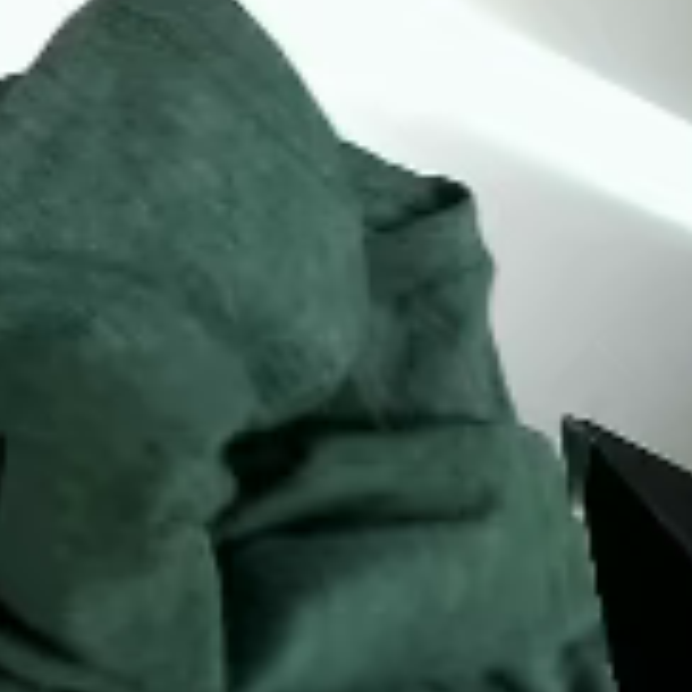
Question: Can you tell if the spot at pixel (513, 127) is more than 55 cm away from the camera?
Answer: No.

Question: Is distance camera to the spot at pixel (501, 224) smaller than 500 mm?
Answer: Yes.

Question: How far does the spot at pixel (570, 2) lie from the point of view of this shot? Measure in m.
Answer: 0.35 m.

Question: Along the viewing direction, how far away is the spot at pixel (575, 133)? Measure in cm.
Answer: 36 cm.

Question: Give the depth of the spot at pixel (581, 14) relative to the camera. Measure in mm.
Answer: 356 mm.

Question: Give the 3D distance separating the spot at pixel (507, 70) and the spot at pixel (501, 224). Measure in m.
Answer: 0.04 m.

